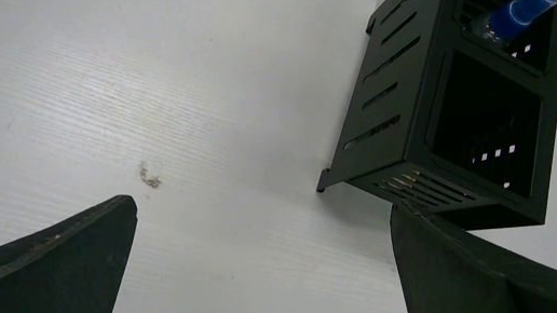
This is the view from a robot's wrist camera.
| L/R of the blue cap w.r.t. gripper | Right |
| forward gripper travel left to the blue cap | 17.6 centimeters |
